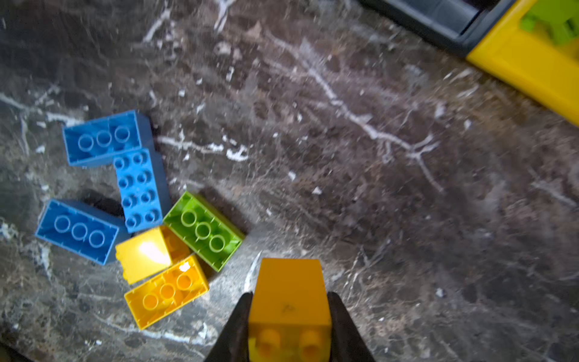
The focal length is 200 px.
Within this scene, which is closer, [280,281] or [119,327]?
[280,281]

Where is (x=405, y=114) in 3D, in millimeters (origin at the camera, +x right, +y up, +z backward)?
(118, 69, -203)

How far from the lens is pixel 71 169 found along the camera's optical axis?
0.197 m

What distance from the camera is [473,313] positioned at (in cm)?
19.5

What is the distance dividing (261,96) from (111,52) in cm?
15.5

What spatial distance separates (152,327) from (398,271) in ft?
0.787

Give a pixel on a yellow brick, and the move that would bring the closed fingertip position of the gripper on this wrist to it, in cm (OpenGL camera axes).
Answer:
(289, 275), offset (0.2, 1.4, 0.5)

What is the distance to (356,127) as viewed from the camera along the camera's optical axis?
20.2cm

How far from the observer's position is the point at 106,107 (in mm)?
200

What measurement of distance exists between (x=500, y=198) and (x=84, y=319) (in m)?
0.417

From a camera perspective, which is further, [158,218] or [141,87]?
[141,87]

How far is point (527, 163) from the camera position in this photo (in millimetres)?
202

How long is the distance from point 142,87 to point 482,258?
0.369 meters

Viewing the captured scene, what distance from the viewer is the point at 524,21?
0.155 m

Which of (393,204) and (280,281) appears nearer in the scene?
(280,281)

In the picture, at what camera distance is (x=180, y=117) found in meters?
0.200

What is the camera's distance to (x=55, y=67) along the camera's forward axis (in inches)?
7.90

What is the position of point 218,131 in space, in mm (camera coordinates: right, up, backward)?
(-68, 51, -200)
